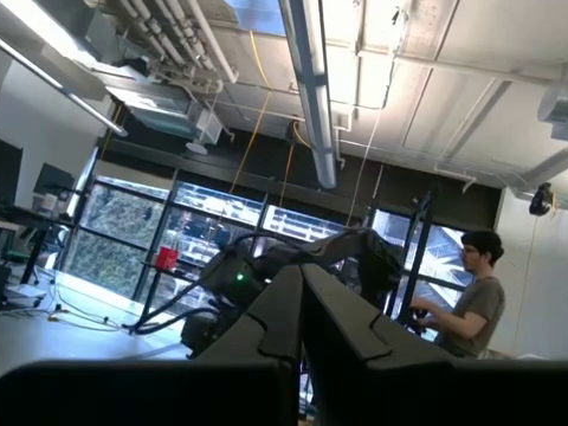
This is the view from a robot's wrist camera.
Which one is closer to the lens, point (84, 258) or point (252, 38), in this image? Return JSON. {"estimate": "point (252, 38)"}
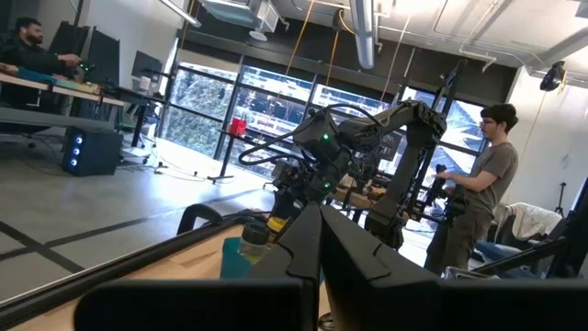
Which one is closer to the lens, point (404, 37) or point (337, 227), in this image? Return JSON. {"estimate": "point (337, 227)"}
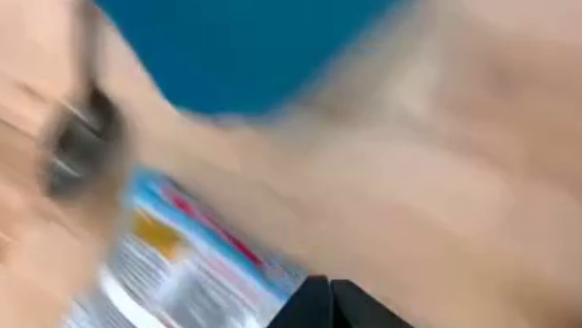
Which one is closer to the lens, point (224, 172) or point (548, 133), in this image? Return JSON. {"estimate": "point (548, 133)"}
